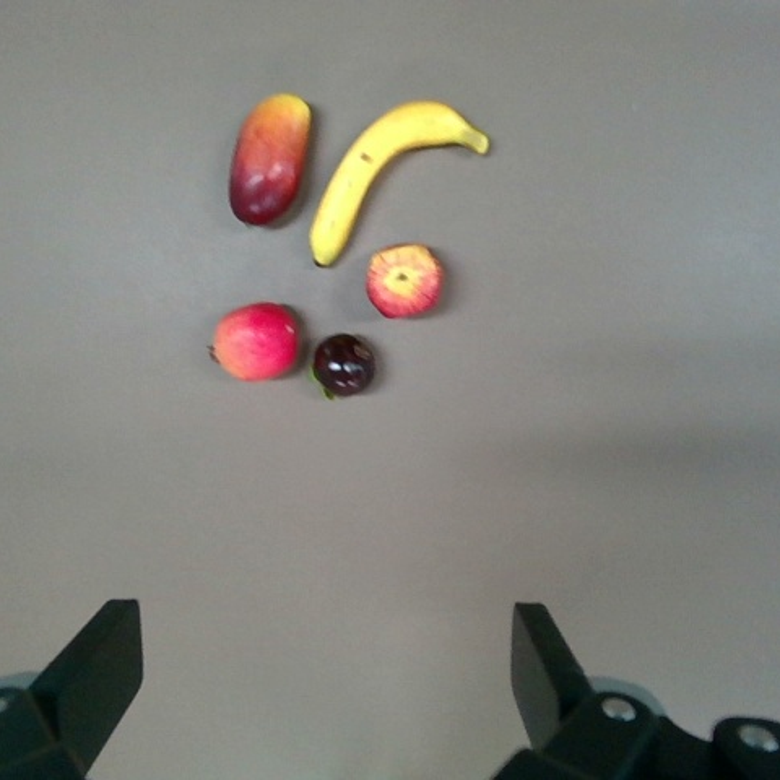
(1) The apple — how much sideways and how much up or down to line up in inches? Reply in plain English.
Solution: For a straight-on approach to the apple, shift the end effector 2 inches right and 5 inches up.
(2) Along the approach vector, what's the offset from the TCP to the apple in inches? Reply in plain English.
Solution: The remaining forward travel before the fingers are even with the apple is 16 inches.
